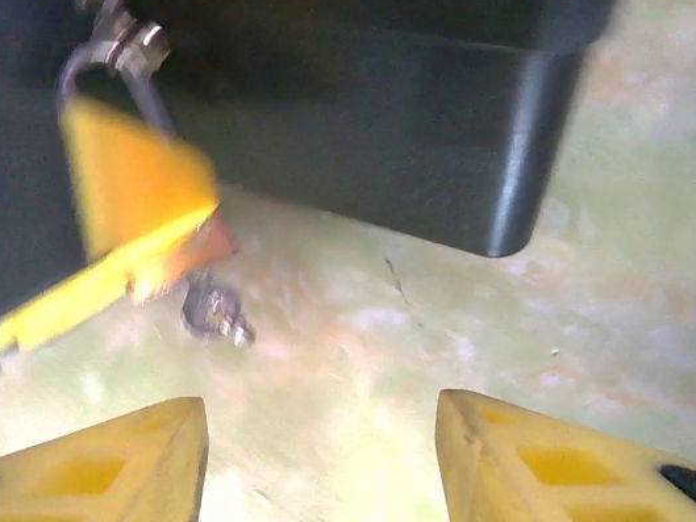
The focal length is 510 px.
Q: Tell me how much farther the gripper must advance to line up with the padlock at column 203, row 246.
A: Roughly 5.0 centimetres
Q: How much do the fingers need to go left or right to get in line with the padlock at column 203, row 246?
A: 3.0 centimetres to the left
